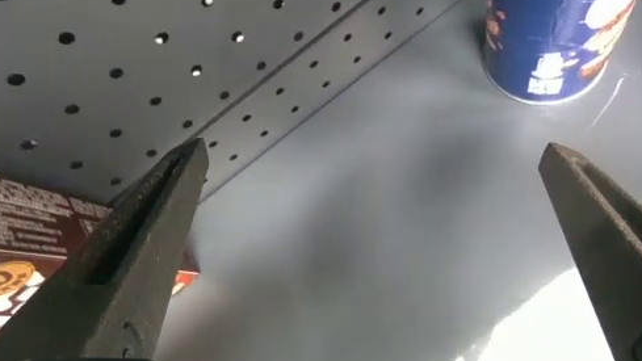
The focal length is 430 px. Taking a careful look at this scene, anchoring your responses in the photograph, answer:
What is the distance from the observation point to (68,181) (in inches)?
8.49

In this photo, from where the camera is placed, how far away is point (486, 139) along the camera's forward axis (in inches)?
9.35

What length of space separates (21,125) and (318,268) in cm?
15.3

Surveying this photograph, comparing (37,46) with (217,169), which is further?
(217,169)

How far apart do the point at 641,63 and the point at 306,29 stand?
184mm

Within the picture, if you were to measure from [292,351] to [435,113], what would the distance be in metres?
0.156

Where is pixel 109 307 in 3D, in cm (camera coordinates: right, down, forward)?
(-3.5, 2.1, 7.3)

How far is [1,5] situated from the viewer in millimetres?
143

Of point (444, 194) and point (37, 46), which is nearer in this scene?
point (37, 46)

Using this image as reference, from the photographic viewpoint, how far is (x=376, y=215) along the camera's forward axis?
0.241 meters

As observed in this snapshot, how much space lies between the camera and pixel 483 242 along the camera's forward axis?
0.220m

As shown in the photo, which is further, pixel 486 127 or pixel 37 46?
pixel 486 127

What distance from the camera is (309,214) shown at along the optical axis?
0.254m

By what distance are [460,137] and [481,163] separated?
0.064 feet

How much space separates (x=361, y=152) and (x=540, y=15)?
0.385ft

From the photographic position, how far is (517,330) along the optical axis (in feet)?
0.672

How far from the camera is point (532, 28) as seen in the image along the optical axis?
189mm

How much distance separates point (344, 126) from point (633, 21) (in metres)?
0.176

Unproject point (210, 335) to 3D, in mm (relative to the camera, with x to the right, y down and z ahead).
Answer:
(-63, 88, 250)

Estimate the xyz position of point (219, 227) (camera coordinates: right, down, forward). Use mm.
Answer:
(-63, 29, 271)

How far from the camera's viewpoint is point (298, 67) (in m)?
0.242
